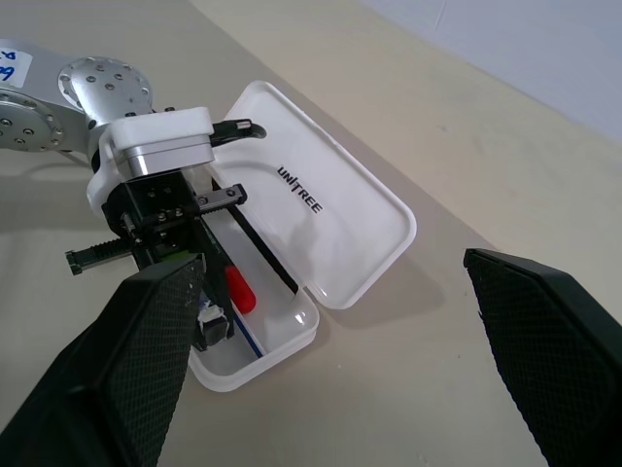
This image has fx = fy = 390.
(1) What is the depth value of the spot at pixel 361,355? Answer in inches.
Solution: 10.3 inches
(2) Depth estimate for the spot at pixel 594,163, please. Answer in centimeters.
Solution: 50.8 centimeters
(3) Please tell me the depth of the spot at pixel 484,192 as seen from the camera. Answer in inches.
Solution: 16.7 inches
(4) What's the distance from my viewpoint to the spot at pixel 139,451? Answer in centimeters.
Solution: 6.4 centimeters
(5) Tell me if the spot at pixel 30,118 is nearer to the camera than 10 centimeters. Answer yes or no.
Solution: no
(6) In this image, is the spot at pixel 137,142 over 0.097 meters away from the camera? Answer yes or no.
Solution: yes
